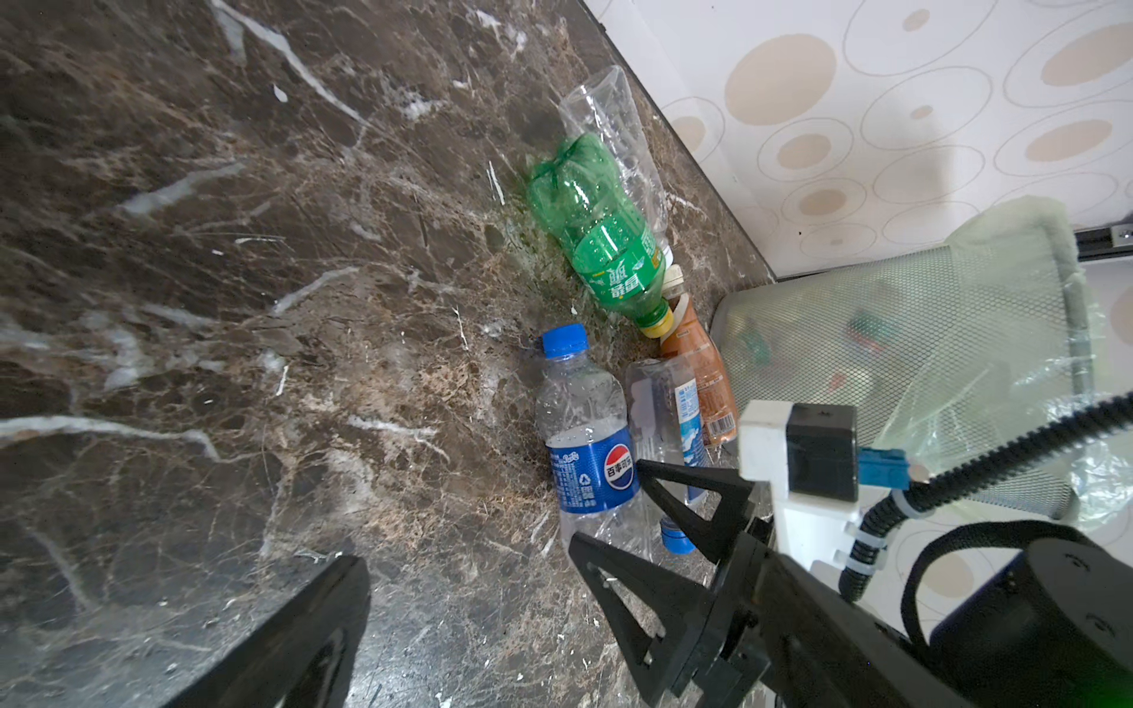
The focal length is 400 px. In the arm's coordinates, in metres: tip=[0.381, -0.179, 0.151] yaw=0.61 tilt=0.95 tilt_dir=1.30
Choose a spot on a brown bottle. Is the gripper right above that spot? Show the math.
Brown bottle: at (686, 340)
Spot straight below the gripper: (339, 486)
Offset right in the picture ≈ 0.280 m
Offset up in the picture ≈ 0.084 m
Picture right, in the arm's axes = (cos(yaw), sin(yaw)) = (cos(0.61), sin(0.61)) = (0.820, 0.573)
Picture up, in the arm's axes = (-sin(yaw), cos(yaw)) = (-0.573, 0.820)
Move = offset right * picture right + offset up * picture up = 0.280 * (0.820, 0.573) + 0.084 * (-0.573, 0.820) = (0.181, 0.229) m
New position = tip + move = (0.381, -0.179) + (0.181, 0.229) = (0.562, 0.050) m
Length of the move = sqrt(0.181^2 + 0.229^2) = 0.292 m
Lined up (within 0.02 m)? 0.292 >= 0.02, so no
